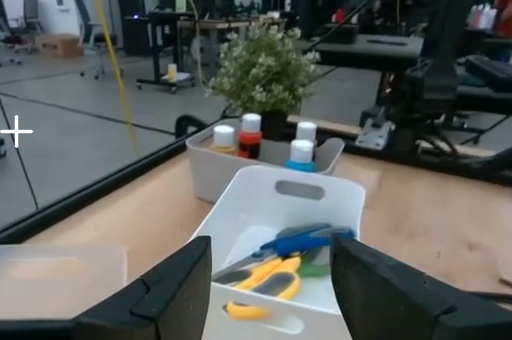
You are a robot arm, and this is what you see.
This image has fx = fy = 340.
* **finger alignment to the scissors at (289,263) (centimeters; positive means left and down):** -3.5, +11.1
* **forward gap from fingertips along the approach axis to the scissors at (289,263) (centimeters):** 16.1
